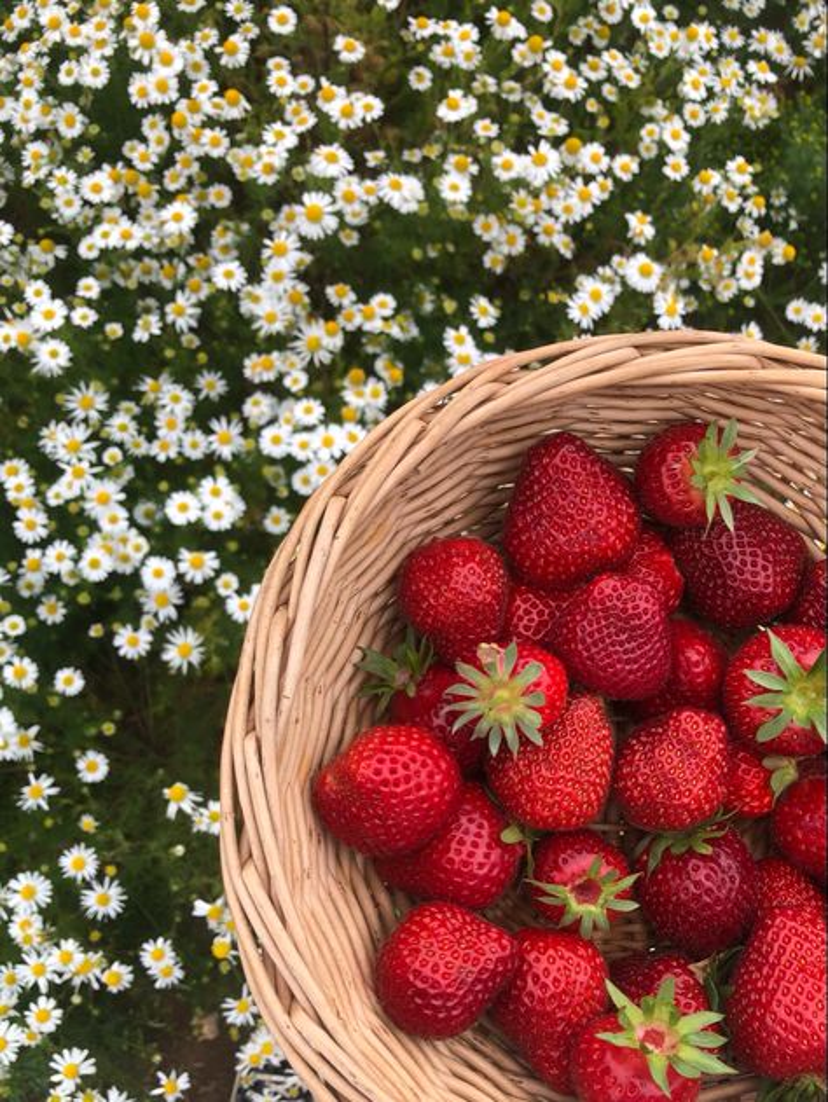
Depth to the spot at (x=727, y=936), please. Answer in centimeters. About 47 centimetres
Based on this photo, what's the distance between the green strawberry calyx at (x=498, y=697) and the red strawberry at (x=568, y=514) in centimeters? About 6 centimetres
Let me know the depth of the green strawberry calyx at (x=498, y=697). Answer in centimeters. About 45 centimetres
Give the depth of the red strawberry at (x=568, y=514) relative to the camera. Answer in centimeters. About 47 centimetres
Is the spot at (x=486, y=881) less than 29 centimetres out from the lens? Answer yes or no. No
Estimate the true distance between the spot at (x=486, y=881) and the spot at (x=727, y=936). Answer in centimeters. About 7 centimetres
